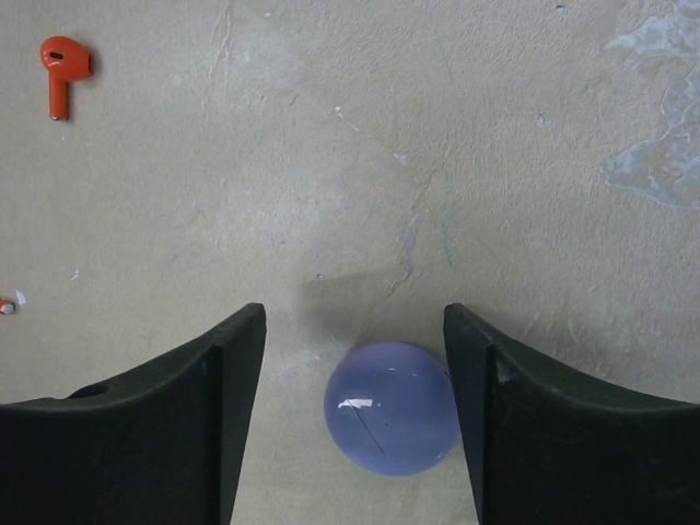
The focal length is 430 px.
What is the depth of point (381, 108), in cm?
14.6
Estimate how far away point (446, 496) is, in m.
0.170
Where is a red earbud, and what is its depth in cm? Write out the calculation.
Location: (63, 57)
Opposite edges: (64, 38), (68, 105)
Size in the image = sqrt((68 - 64)^2 + (105 - 38)^2) = 67 px
Real size: about 2.6 cm
Depth = focal length * real size / size in the image = 430 * 2.6 / 67 = 16.7 cm
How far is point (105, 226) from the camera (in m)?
0.183
